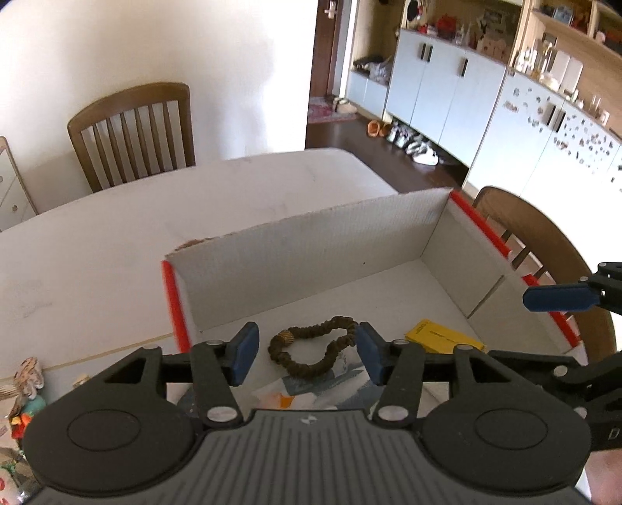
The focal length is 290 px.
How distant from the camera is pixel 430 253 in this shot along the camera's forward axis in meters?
0.330

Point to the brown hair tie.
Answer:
(315, 347)

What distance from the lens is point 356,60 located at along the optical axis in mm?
2378

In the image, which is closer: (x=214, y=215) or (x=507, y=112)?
(x=214, y=215)

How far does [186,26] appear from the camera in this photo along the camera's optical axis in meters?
0.686

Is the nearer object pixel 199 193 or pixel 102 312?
pixel 102 312

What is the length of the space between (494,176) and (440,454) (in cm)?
202.1

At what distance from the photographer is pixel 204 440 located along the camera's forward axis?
0.166 feet

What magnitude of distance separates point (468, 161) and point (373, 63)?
1336 millimetres

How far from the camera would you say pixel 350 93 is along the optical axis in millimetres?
2561

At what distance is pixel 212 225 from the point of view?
1.186 feet

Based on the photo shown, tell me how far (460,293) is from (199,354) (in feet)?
0.956

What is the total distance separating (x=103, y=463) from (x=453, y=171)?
234.3 cm

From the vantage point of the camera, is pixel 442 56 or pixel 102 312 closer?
pixel 102 312

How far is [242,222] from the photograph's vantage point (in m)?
0.369

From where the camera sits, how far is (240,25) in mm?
769

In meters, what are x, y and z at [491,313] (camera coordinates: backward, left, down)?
(-0.257, -0.189, 0.057)

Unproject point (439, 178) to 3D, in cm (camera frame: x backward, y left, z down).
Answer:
(-194.6, -95.7, -59.4)
